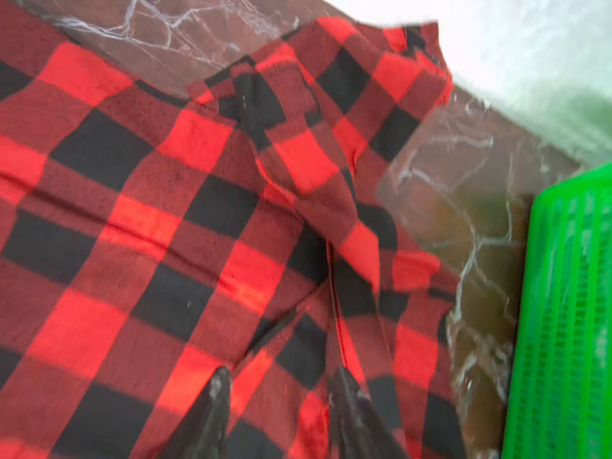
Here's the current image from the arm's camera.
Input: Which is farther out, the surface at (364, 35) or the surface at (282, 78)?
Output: the surface at (364, 35)
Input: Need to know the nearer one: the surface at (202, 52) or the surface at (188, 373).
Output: the surface at (188, 373)
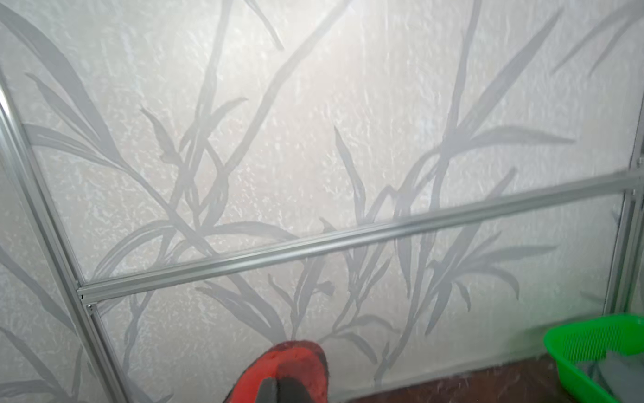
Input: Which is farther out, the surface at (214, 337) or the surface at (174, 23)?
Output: the surface at (214, 337)
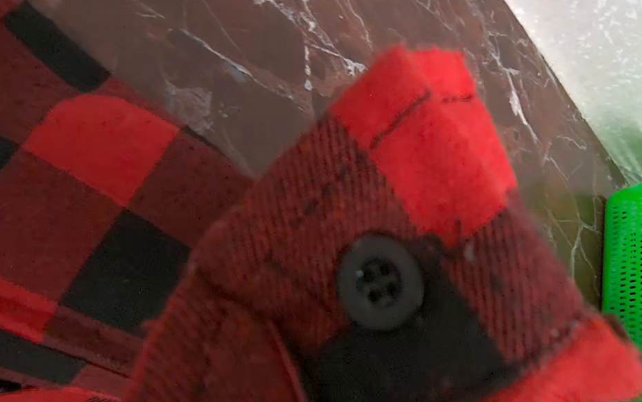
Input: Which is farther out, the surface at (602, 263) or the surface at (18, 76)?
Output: the surface at (602, 263)
